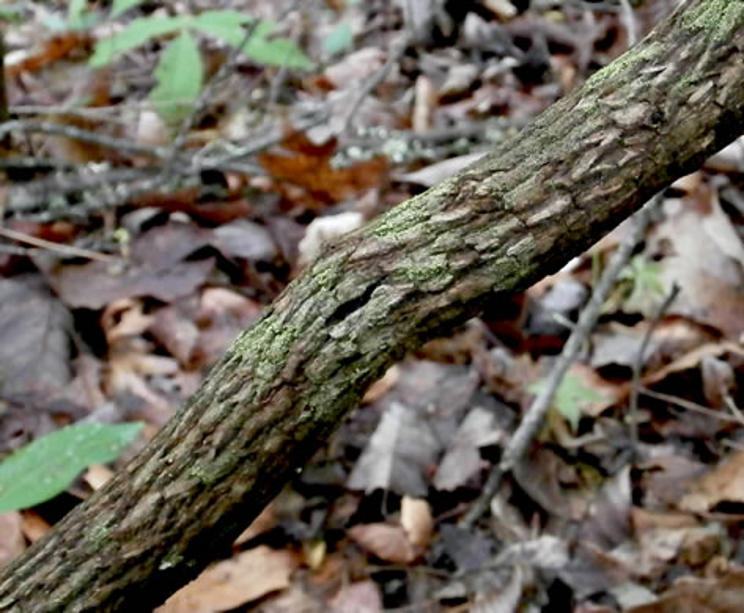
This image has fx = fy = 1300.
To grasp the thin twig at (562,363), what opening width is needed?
Approximately 0.7 centimetres.
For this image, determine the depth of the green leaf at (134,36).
It's 86.5 centimetres away.
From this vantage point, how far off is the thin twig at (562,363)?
Looks like 66.8 centimetres.
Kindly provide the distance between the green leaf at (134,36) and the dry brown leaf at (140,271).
Around 18.1 centimetres, point to point.
